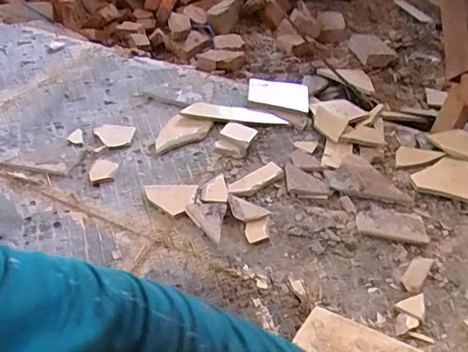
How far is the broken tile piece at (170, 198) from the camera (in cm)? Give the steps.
Opposite edges: (143, 187), (198, 187)
Real size ≈ 9.2 cm
Apparent size = 198 - 143 = 55 px
Focal length ≈ 450 px
Depth = focal length × real size / apparent size = 450 × 9.2 / 55 = 75.3 cm
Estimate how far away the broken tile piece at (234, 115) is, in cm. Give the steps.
Opposite edges: (182, 109), (289, 122)
Real size ≈ 22.2 cm
Apparent size = √((289 - 182)² + (122 - 109)²) = 108 px
Depth = focal length × real size / apparent size = 450 × 22.2 / 108 = 92.5 cm
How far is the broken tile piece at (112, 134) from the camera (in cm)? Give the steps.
Opposite edges: (93, 132), (135, 132)
Real size ≈ 8.4 cm
Apparent size = 135 - 93 = 42 px
Depth = focal length × real size / apparent size = 450 × 8.4 / 42 = 90.0 cm
